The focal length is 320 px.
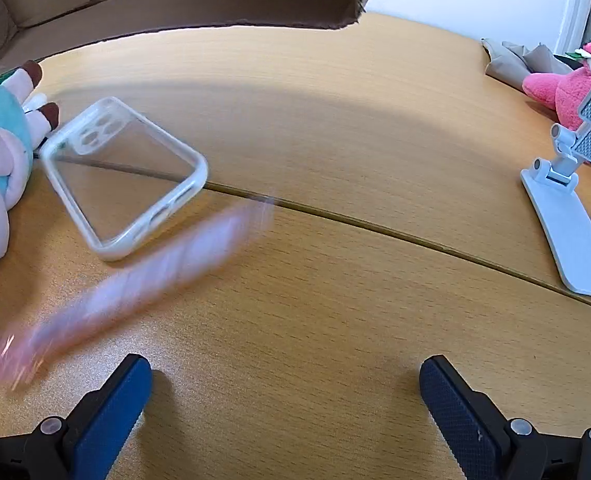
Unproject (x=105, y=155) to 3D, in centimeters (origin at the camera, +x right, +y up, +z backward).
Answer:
(-13.5, 6.3, -19.5)

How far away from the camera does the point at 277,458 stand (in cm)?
9.0

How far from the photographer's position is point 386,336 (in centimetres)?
12.1

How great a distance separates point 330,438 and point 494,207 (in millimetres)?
167

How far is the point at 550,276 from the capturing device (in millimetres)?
142

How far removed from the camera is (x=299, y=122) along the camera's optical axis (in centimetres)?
21.5

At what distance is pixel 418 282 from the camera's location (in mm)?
138

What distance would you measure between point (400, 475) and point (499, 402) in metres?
0.053

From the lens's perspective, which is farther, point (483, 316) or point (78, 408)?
point (483, 316)

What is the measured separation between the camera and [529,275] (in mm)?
142

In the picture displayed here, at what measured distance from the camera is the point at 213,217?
0.521 feet

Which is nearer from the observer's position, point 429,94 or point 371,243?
point 371,243

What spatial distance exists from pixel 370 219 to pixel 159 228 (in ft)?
0.356

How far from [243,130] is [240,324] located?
138mm

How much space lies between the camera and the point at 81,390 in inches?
3.88

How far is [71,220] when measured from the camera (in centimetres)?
15.9

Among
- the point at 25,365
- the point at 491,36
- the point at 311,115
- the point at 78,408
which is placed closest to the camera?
the point at 78,408

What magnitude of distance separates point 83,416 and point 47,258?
0.121m

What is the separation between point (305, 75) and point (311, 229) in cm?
19.1

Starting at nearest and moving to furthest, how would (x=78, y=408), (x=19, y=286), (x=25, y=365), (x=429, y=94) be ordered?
1. (x=78, y=408)
2. (x=25, y=365)
3. (x=19, y=286)
4. (x=429, y=94)

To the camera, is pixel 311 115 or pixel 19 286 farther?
pixel 311 115

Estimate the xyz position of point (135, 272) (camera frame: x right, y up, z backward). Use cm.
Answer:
(-7.5, -1.5, -13.7)

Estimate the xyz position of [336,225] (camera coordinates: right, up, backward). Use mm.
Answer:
(20, 7, -158)
